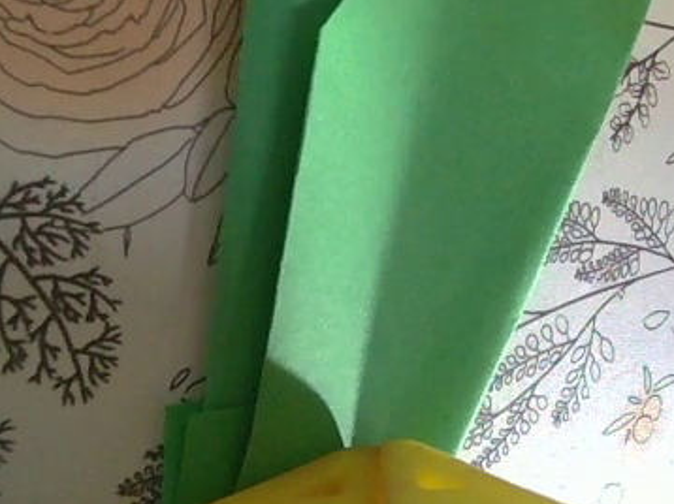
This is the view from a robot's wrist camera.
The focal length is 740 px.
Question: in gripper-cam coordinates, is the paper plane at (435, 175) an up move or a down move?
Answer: up

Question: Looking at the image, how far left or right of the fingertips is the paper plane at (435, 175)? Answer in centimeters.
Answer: 0.7 to the right

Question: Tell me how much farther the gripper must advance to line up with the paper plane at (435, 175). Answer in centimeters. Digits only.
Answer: 1.6

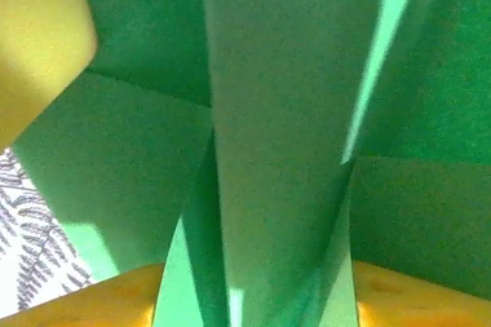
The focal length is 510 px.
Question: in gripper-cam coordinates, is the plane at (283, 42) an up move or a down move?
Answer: up

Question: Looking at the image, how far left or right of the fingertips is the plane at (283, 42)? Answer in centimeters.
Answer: 0.4 to the right

